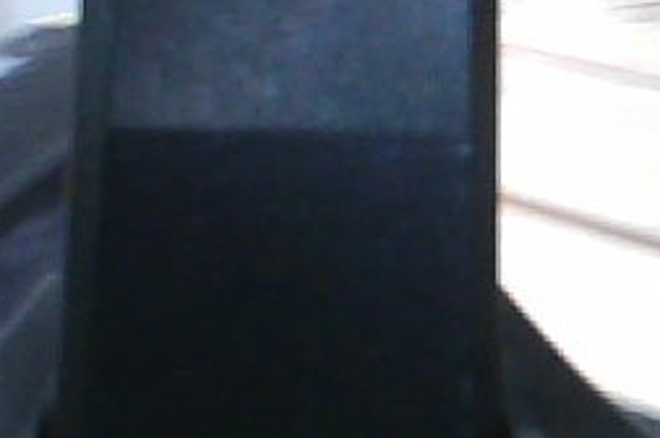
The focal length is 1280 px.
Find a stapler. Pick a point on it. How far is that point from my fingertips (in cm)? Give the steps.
Where the fingertips would meet: pixel (270, 355), depth ~ 12.0 cm
Stapler: pixel (283, 118), depth ~ 9.4 cm
Ahead = object depth - fingertip depth = 9.4 - 12.0 = -2.6 cm
Right of the fingertips ~ 0.1 cm
Down from the fingertips ~ -2.4 cm
Distance = sqrt(ahead**2 + right**2 + down**2) = sqrt((-2.6)**2 + 0.1**2 + (-2.4)**2) = 3.5 cm
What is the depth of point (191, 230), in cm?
9.2
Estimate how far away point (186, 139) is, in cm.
9.3
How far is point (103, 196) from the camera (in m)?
0.092
